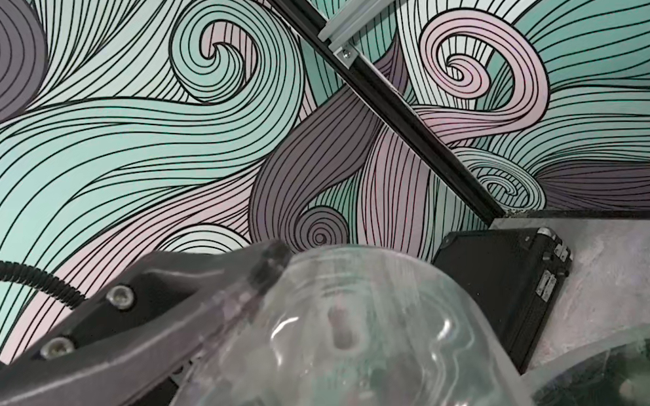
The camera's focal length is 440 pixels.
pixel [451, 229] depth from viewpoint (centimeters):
76.9
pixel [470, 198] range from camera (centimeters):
74.6
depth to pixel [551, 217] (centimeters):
64.9
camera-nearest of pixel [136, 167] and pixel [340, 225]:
pixel [136, 167]
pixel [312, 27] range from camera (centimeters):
65.1
